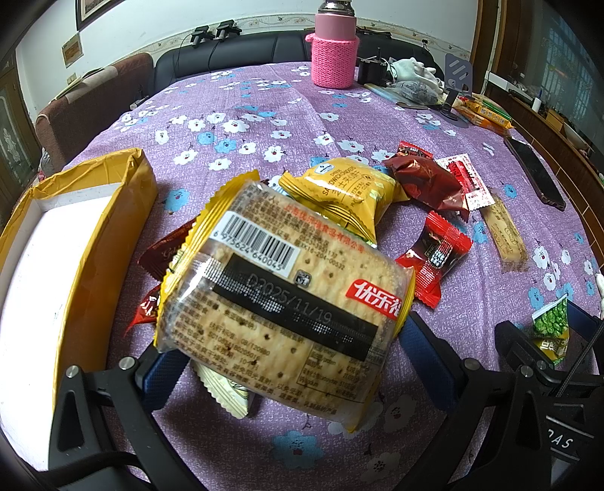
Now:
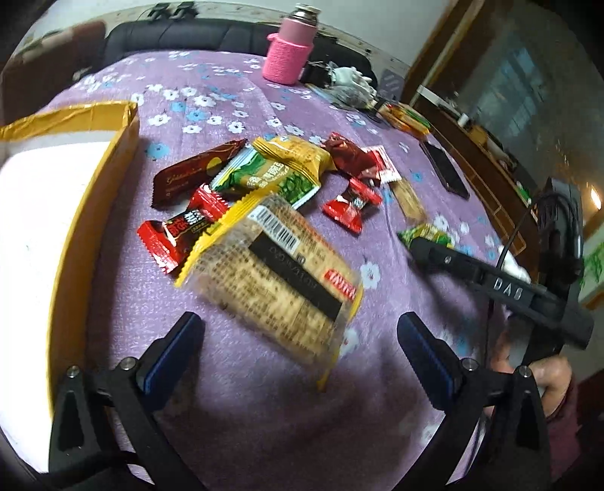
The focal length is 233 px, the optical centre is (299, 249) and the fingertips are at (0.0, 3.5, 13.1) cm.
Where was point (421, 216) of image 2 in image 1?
[521, 256]
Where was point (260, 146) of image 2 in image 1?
[289, 186]
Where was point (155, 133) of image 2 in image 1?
[178, 175]
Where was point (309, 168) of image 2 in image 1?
[359, 214]
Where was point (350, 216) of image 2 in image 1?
[425, 280]
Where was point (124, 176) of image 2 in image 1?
[139, 236]
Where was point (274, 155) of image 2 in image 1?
[308, 197]
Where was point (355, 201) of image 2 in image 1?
[433, 257]
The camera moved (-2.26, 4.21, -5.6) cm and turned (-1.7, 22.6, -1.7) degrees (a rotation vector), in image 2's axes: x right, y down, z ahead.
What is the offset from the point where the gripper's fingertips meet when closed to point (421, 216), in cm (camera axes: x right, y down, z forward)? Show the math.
Same point in image 1: (521, 256)
Lens distortion: too large to triangulate
Depth ~ 23.8 cm
Right of the camera ~ 13.9 cm
Down from the camera ~ -3.7 cm
Offset = (right, down, depth) - fingertips = (13.9, -3.7, 23.8) - (0.0, 3.5, 13.1) = (13.9, -7.2, 10.7) cm
If I closed now, would that point be between the fingertips? no
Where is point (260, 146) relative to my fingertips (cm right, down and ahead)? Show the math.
Same point in image 1: (289, 186)
Lens distortion: small
Without the rotation = (289, 186) rotated by (1.7, -22.6, 1.7) degrees = (192, 170)
Shift in x = 192 - 260 = -68 px
Pixels from centre = 192 - 299 = -107 px
Depth = (focal length * move right - pixels from centre * move ahead) / shift = (233 * (-2.26) - (-107) * (-5.6)) / (-68) = (-526.58 - 599.2) / (-68) = -1125.78 / (-68) = 16.6 cm
Right of the camera ~ -3.0 cm
Down from the camera ~ -7.9 cm
Offset = (right, down, depth) - fingertips = (-3.0, -7.9, 16.6) - (0.0, 3.5, 13.1) = (-3.0, -11.4, 3.5) cm
If I closed now, would that point be between the fingertips? no
